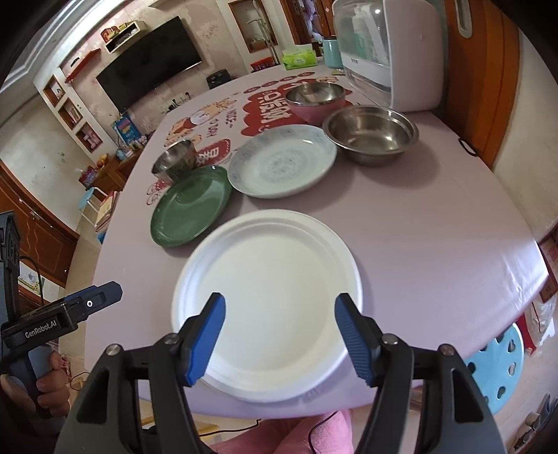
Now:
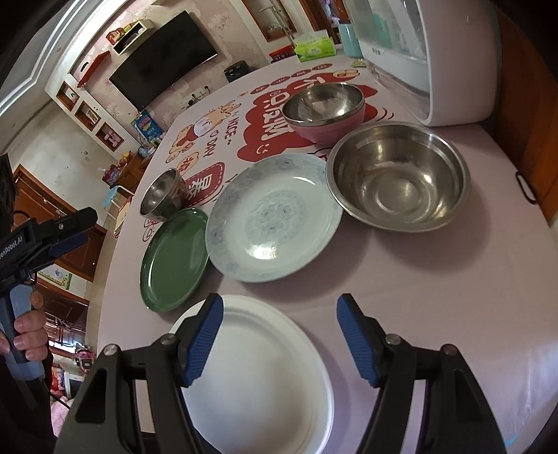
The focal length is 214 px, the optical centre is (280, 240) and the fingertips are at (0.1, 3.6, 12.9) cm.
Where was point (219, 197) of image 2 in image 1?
[234, 157]
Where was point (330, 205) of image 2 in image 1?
[325, 153]
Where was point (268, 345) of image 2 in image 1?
[290, 243]
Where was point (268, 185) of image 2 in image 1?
[275, 146]
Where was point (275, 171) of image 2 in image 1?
[279, 138]
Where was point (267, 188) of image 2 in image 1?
[274, 148]
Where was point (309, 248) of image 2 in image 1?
[312, 178]
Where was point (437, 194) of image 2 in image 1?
[396, 144]
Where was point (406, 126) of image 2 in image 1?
[375, 107]
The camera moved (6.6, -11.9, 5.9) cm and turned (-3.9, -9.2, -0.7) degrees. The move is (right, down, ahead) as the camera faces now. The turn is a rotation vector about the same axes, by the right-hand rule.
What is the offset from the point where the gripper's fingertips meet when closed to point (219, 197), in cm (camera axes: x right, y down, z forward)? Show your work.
Same point in image 1: (234, 157)
Lens distortion: too large to triangulate
Depth by eye ≈ 28.8 cm
Right of the camera ≈ -8.5 cm
Down from the camera ≈ -6.0 cm
From the fingertips = (right, down, depth) - fingertips = (-8.5, -6.0, 28.8) - (0.1, 3.6, 12.9) = (-8.6, -9.6, 15.9) cm
Between the fingers? no
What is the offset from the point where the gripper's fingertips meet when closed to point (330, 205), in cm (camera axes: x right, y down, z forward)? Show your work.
Same point in image 1: (325, 153)
Lens distortion: too large to triangulate
Depth by eye ≈ 22.9 cm
Right of the camera ≈ 5.5 cm
Down from the camera ≈ -3.9 cm
From the fingertips = (right, down, depth) - fingertips = (5.5, -3.9, 22.9) - (0.1, 3.6, 12.9) = (5.4, -7.5, 10.0) cm
Between the fingers? no
